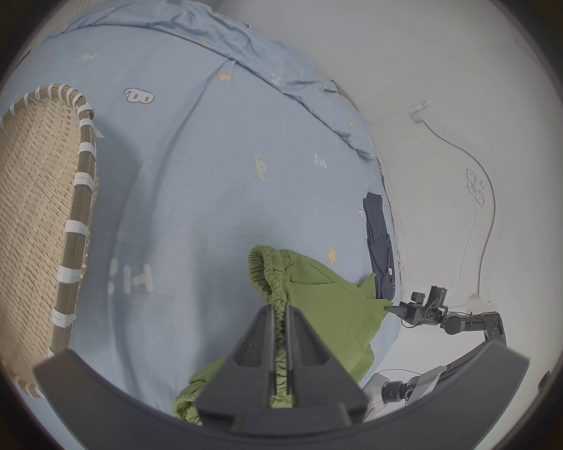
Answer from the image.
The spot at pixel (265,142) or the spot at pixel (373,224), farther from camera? the spot at pixel (373,224)
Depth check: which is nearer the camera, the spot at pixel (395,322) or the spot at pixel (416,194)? the spot at pixel (395,322)
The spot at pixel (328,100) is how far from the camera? approx. 46.6cm
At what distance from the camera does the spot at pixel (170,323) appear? approx. 11.7cm
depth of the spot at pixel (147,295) approx. 11.2cm
